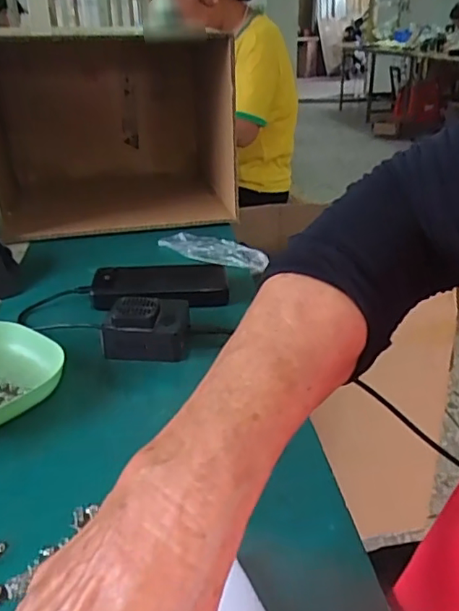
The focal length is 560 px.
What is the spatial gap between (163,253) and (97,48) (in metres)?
0.389

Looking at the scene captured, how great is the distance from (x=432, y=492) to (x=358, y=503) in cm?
17.8

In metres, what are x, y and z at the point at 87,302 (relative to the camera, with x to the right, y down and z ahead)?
(-0.162, -0.003, 0.644)

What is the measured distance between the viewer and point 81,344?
0.546 meters

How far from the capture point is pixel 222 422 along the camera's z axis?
8.87 inches

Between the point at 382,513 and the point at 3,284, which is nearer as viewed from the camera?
the point at 3,284

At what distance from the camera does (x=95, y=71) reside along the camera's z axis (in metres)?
0.972

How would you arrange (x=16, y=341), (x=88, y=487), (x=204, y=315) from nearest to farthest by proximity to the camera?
(x=88, y=487) → (x=16, y=341) → (x=204, y=315)

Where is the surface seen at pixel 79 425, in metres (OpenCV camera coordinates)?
(-0.122, 0.097, 0.456)

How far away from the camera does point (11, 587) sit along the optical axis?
32.3 cm

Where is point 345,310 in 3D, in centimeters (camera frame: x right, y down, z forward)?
(5.3, 0.2, 25.7)

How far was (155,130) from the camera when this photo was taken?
1.148 meters

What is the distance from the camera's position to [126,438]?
1.470ft

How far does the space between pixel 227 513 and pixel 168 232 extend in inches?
26.38

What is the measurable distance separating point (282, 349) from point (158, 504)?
0.083m

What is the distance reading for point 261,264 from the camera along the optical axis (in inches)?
29.66

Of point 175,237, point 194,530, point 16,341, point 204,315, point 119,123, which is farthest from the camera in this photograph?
point 119,123

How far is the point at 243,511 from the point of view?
21.0cm

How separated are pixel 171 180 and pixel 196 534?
106.8cm

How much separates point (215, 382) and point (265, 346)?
2.7 cm

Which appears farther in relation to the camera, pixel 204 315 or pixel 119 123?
pixel 119 123

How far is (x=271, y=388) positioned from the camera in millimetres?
234

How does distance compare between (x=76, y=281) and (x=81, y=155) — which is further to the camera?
(x=81, y=155)
